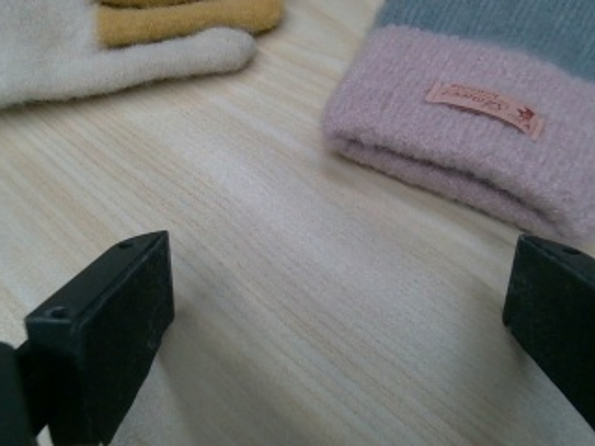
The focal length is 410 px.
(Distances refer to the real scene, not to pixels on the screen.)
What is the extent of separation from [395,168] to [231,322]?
6.1 cm

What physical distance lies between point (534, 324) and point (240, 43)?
123 millimetres

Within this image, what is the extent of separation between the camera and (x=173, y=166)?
123 mm

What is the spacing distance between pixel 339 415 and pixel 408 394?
0.016 metres

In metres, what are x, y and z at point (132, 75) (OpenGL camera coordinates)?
(-0.055, 0.050, -0.136)

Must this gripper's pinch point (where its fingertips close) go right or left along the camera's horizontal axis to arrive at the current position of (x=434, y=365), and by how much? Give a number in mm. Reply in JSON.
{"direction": "right", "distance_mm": 23}

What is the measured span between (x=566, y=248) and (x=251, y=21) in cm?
12.3

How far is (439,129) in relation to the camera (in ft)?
0.353

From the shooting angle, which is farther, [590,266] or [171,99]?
[171,99]

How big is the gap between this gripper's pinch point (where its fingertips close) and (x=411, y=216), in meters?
0.025

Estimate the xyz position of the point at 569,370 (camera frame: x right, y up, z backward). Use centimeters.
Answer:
(4.8, -2.6, -7.0)

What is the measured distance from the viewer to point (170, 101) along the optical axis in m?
0.136

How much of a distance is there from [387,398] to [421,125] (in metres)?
0.070

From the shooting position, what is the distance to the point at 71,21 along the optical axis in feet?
0.439

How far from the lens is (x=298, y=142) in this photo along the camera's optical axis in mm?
127

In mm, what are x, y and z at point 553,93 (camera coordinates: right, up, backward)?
(73, 37, -114)

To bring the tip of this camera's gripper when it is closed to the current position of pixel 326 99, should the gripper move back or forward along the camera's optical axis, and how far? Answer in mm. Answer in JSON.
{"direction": "forward", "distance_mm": 24}

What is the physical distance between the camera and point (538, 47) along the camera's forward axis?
0.418 ft

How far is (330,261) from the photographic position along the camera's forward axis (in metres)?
0.108

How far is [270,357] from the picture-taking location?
0.096m

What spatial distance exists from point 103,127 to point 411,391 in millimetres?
120

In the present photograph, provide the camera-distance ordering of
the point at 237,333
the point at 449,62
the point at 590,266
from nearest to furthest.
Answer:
the point at 590,266 → the point at 237,333 → the point at 449,62

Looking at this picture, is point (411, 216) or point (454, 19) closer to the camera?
point (411, 216)

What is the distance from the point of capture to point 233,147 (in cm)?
12.6

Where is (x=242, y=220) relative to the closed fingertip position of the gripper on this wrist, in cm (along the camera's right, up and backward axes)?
(-2.5, 0.7, -0.2)

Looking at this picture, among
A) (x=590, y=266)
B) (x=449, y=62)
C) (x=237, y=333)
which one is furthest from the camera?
(x=449, y=62)
